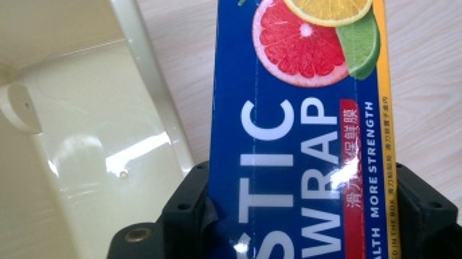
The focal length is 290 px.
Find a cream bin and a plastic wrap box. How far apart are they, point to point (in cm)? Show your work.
Cream bin: pixel (85, 126), depth ~ 30.9 cm
Plastic wrap box: pixel (306, 167), depth ~ 8.2 cm
Gap across the image ~ 21.0 cm
Depth gap = 30.9 - 8.2 = 22.7 cm
Straight-line distance = sqrt(gap across the image**2 + depth gap**2) = sqrt(21.0**2 + 22.7**2) = 30.9 cm
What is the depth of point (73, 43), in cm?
30.0
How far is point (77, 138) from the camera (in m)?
0.307
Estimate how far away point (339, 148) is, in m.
0.084
